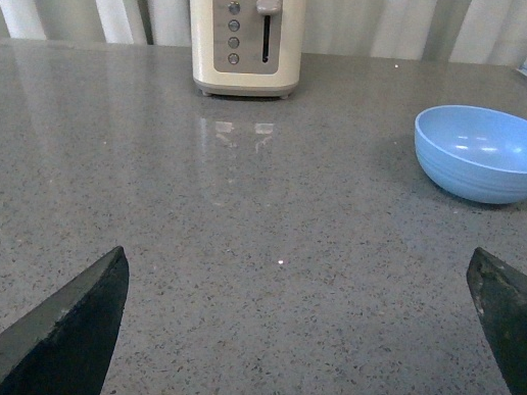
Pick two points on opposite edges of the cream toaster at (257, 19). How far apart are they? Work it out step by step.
Actual size: about 14.0 cm
Edge pixels: (191, 17), (303, 21)
Size in pixels = sqrt((303 - 191)^2 + (21 - 17)^2) = 112 px
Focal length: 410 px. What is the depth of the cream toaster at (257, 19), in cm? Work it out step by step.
Depth = focal length * actual size / size in pixels = 410 * 14.0 / 112 = 51.2 cm
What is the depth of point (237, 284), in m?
0.282
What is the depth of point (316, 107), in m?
0.554
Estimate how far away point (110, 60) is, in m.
0.697
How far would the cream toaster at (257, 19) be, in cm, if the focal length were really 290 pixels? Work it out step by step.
Depth = focal length * actual size / size in pixels = 290 * 14.0 / 112 = 36.2 cm
